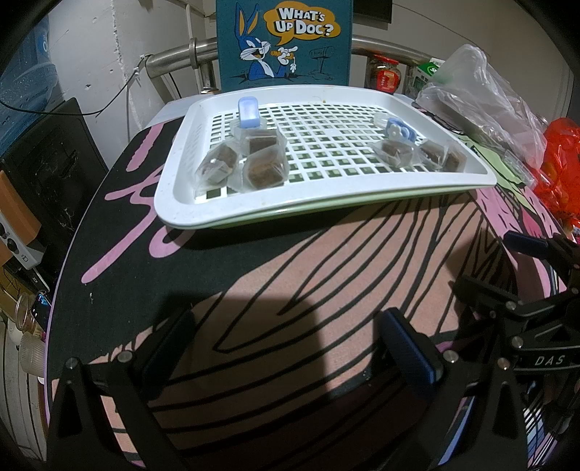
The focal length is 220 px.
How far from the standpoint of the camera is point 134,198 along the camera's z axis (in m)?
0.176

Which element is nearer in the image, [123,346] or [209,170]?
[123,346]

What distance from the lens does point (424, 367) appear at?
6.0 cm

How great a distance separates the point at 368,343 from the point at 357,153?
16.6cm

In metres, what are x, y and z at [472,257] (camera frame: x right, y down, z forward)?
(0.152, 0.011, 0.135)

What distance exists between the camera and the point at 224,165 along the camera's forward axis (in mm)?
145

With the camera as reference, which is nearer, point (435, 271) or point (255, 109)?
point (435, 271)

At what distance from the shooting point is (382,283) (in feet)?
0.415

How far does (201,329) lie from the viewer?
4.30 inches

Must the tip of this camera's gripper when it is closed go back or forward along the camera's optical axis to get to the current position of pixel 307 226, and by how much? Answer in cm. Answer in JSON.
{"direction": "forward", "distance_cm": 2.3}

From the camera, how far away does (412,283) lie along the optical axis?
0.125 meters

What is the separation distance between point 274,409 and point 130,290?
4.55 inches

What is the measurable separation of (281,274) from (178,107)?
1.415 ft

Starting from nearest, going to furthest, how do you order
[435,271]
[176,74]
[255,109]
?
[435,271] → [255,109] → [176,74]

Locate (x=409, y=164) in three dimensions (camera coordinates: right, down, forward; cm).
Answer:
(11.8, -7.7, 18.1)

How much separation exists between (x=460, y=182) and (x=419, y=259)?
7.6 cm

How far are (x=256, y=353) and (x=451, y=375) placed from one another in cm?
8.9

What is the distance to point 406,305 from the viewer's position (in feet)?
0.383

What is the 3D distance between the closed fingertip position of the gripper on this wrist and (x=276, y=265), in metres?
0.023

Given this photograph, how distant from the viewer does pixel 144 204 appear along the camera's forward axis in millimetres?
169

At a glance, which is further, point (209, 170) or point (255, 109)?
point (255, 109)

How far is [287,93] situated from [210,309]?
0.304 metres

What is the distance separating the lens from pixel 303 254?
0.457ft

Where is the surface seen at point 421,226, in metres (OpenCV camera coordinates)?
(0.106, -0.014, 0.153)

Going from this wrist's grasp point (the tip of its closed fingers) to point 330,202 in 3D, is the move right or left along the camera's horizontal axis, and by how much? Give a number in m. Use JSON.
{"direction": "right", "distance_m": 0.024}

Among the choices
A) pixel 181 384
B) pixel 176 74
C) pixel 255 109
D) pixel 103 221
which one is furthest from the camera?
pixel 176 74

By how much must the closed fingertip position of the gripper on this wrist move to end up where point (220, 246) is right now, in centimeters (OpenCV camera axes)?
(-4.4, -3.4, 1.3)
